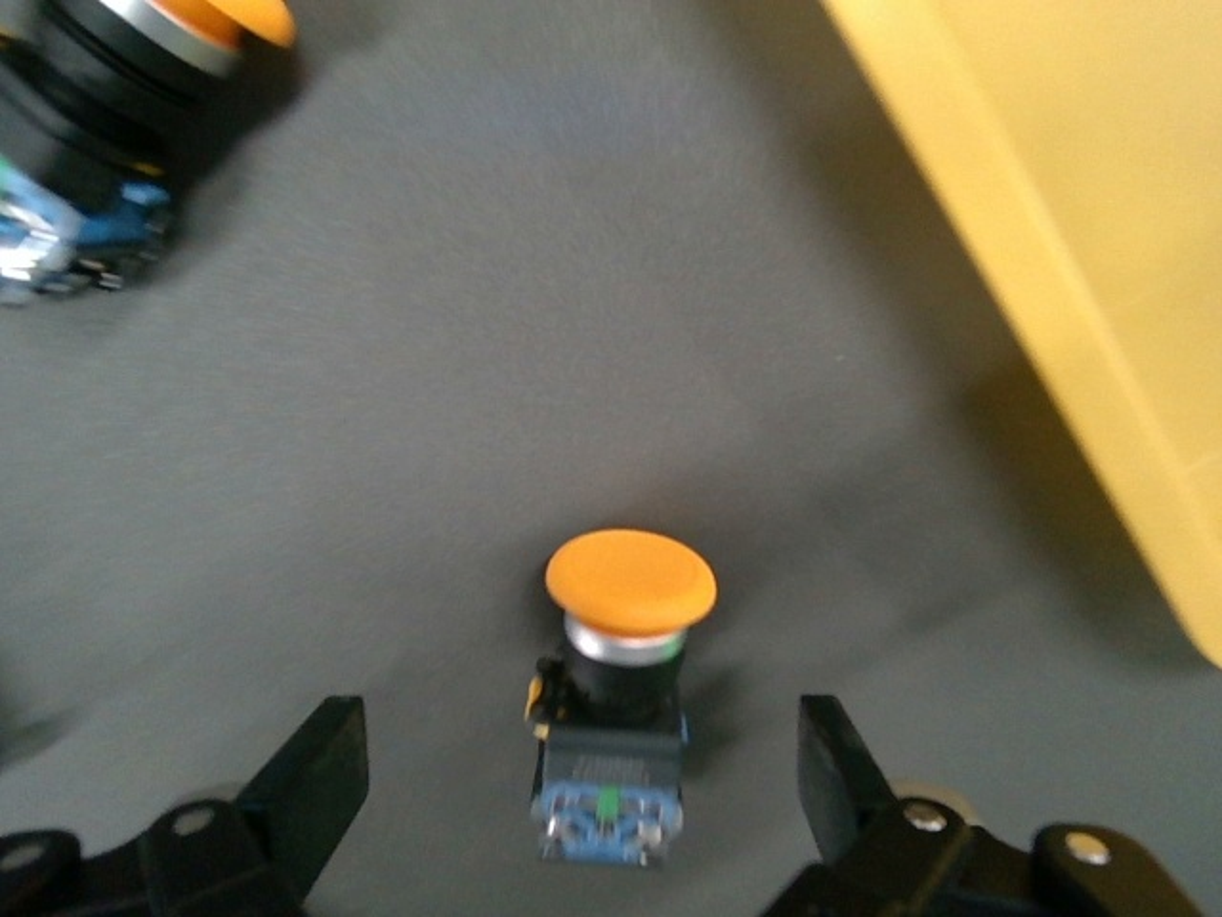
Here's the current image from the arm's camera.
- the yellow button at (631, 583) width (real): 40 millimetres
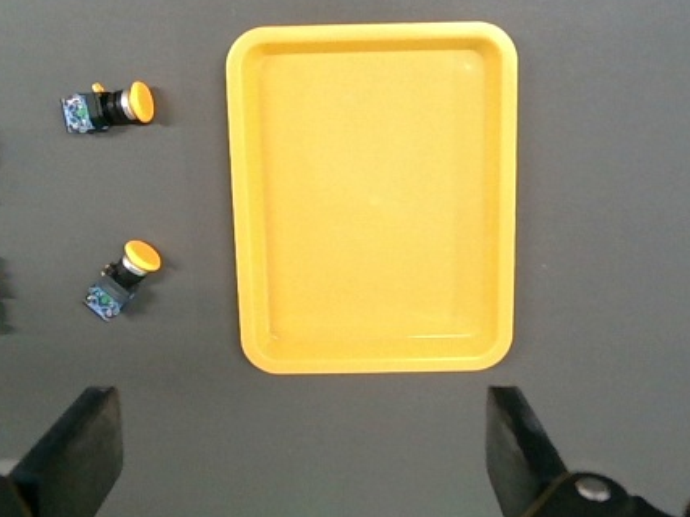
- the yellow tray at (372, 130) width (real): 265 millimetres
